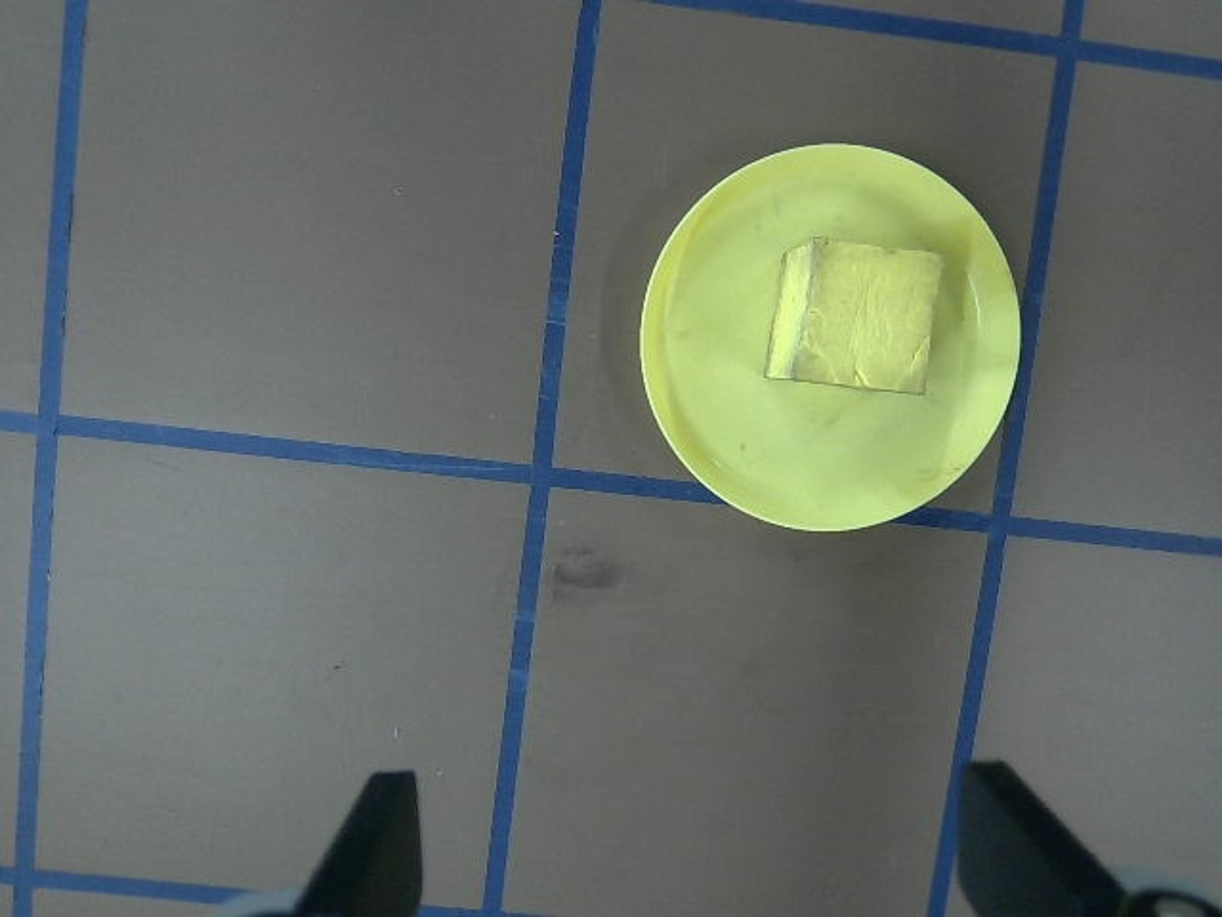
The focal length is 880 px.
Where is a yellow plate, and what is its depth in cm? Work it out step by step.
Position in the image: (799, 453)
Edge pixels: (830, 146), (830, 530)
Apparent size = 530 - 146 = 384 px
Physical size ≈ 18.4 cm
Distance = focal length · physical size / apparent size = 880 · 18.4 / 384 = 42.2 cm
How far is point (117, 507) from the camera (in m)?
0.44
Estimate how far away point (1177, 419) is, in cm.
45.3
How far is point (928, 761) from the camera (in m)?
0.47
